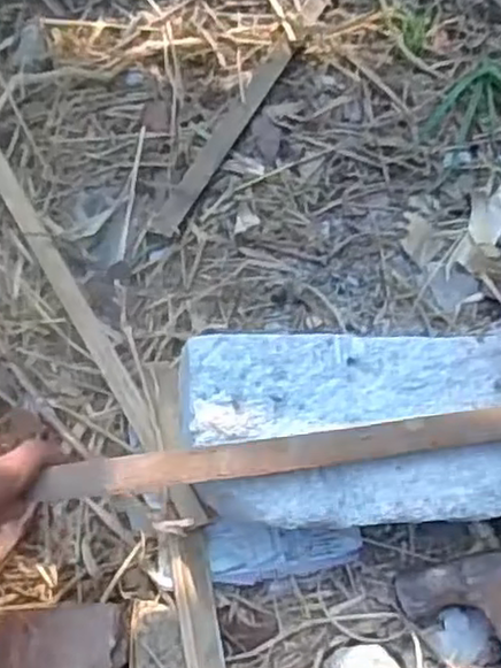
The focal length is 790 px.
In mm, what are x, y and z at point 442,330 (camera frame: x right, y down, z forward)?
(121, -1, 510)

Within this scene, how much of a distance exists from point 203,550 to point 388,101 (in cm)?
30.6

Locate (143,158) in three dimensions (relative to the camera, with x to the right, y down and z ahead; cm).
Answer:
(-6.8, -11.0, 50.6)

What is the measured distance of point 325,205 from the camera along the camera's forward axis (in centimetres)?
51.7

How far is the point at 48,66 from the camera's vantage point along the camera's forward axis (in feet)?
1.695

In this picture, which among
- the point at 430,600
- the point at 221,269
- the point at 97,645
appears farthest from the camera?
the point at 221,269

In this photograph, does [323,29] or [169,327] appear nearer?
[169,327]

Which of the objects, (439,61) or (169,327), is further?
(439,61)

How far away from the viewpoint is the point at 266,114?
1.700ft

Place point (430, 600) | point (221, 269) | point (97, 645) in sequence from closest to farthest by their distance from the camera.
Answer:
1. point (97, 645)
2. point (430, 600)
3. point (221, 269)

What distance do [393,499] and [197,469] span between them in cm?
10.6

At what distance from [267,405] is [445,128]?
23.2 centimetres

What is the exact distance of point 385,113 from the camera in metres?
0.525

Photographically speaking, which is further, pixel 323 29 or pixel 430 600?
pixel 323 29

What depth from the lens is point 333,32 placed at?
0.532 meters

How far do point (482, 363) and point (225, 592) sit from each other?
0.638 ft

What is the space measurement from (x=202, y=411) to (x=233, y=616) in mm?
136

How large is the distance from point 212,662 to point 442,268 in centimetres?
27.6

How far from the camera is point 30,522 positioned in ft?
1.465

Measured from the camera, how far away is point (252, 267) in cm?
50.2

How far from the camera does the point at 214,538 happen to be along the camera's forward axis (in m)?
0.459

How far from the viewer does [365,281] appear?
513mm

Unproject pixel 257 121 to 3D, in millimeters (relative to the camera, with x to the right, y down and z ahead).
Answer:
(4, -134, 517)
